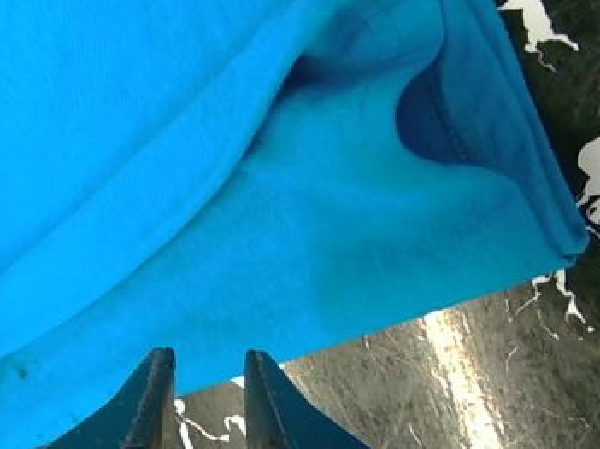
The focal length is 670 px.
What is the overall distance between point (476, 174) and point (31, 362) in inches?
9.13

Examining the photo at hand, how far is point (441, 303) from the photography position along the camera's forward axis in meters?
0.189

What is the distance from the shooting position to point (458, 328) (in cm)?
20.0

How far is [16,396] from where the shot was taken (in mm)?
316

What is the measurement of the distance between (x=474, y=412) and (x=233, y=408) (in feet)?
0.302

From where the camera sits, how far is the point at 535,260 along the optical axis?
0.171 m

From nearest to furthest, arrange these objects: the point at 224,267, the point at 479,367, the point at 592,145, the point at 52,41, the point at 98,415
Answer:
the point at 98,415
the point at 592,145
the point at 479,367
the point at 224,267
the point at 52,41

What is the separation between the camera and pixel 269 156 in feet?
0.710

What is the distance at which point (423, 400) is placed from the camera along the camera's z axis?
8.24 inches

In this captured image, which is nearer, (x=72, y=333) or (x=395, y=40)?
(x=395, y=40)

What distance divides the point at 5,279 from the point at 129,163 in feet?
0.334

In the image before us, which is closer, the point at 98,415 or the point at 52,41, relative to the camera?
the point at 98,415

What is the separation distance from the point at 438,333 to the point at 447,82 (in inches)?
2.84

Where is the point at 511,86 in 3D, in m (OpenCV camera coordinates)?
(0.052, -0.034, 0.178)

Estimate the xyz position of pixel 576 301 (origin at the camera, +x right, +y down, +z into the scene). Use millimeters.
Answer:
(72, 20, 183)

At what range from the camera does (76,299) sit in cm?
27.5

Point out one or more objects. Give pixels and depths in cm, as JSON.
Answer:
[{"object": "teal-blue t-shirt", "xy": [38, 118], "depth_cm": 28.1}]

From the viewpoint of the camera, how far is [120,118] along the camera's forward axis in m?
0.255
